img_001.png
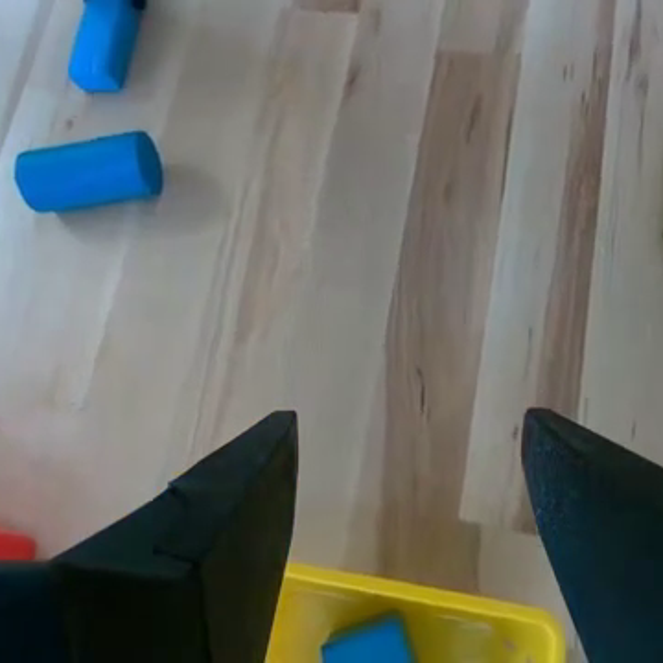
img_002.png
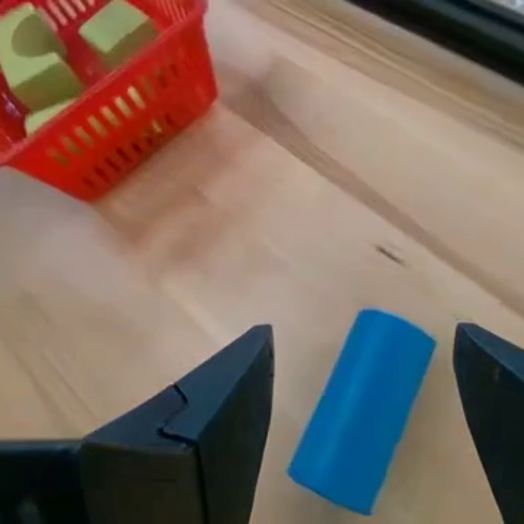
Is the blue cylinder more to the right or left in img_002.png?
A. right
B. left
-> A. right
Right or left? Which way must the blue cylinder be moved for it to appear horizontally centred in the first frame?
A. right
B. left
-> A. right
